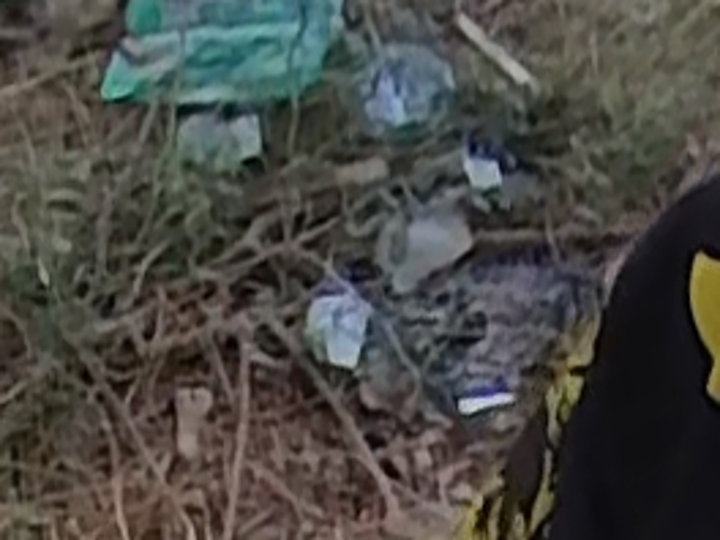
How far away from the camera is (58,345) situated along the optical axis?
3.374ft

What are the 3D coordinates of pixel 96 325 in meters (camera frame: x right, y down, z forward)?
(-0.162, 0.034, 1.032)

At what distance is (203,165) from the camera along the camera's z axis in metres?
1.11

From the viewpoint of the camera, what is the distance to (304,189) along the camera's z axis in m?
1.09

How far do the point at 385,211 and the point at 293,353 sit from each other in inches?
4.40

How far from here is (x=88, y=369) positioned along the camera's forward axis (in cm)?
102.1

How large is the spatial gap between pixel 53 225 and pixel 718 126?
42.8cm

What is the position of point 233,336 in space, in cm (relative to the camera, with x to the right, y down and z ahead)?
(-7.8, 4.1, 103.6)

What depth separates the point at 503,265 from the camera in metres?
1.05

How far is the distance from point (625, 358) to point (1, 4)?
965 mm

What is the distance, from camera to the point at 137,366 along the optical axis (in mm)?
1033

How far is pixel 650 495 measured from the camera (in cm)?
25.3

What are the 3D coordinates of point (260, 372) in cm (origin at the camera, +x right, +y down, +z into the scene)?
(-6.1, 6.2, 102.6)

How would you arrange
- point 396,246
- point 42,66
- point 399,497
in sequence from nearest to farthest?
1. point 399,497
2. point 396,246
3. point 42,66

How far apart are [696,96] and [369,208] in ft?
0.72

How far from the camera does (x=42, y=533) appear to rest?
0.97 metres

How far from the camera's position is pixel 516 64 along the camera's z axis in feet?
3.75

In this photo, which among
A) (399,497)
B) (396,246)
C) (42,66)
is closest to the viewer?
(399,497)

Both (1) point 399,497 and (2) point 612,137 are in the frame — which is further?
(2) point 612,137

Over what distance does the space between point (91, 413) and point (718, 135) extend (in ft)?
1.42

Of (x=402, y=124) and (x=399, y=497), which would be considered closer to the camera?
(x=399, y=497)

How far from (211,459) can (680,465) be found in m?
0.77
